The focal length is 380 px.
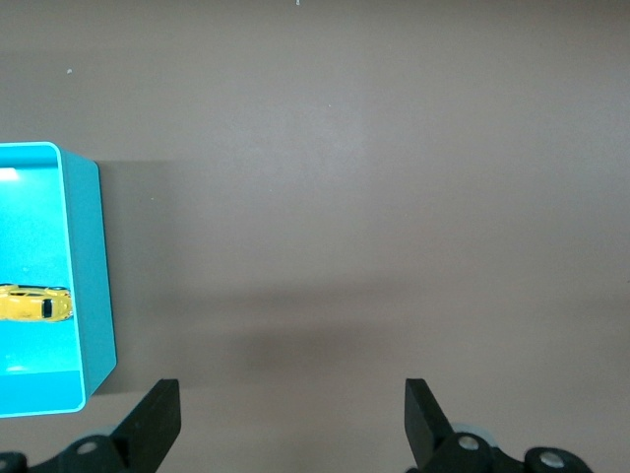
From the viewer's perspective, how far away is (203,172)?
0.541 meters

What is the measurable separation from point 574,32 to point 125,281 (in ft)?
2.441

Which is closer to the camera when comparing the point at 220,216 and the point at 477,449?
the point at 477,449

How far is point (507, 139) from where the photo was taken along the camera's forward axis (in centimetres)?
56.0

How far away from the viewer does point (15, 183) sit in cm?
52.6

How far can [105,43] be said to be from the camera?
0.514 metres

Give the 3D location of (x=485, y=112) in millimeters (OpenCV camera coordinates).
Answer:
(245, -187, 554)

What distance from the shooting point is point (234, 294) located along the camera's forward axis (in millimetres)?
563

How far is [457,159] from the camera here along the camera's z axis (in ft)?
1.834

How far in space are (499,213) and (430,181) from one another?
0.117 meters

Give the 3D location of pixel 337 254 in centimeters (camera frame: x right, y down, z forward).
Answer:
(2.8, 2.1, 56.5)

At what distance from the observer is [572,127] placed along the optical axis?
56.3 cm

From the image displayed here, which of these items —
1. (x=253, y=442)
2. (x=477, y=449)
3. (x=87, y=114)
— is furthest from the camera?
(x=253, y=442)

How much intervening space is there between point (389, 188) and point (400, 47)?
7.81 inches

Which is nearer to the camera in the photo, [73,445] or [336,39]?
[73,445]

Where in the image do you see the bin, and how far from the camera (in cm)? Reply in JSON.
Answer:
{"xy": [89, 286], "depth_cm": 48.4}

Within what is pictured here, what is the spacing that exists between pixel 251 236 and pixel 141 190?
0.168 meters

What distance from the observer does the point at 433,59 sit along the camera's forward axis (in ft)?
1.775
